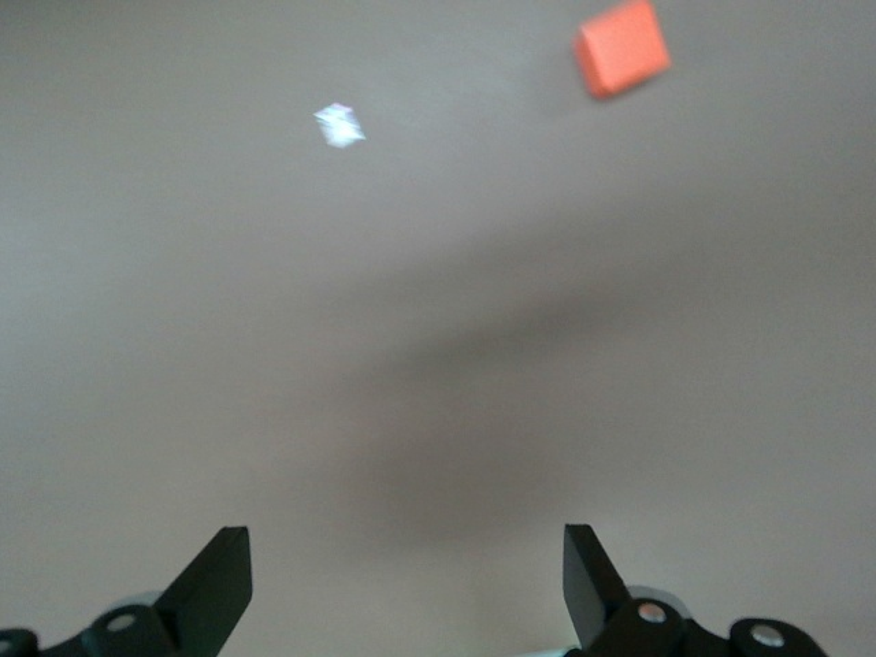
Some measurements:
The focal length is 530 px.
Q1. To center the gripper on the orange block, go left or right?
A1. right

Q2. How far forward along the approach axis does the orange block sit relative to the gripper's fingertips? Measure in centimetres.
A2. 26.0

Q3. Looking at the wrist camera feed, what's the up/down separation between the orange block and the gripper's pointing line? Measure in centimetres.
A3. up: 25.6

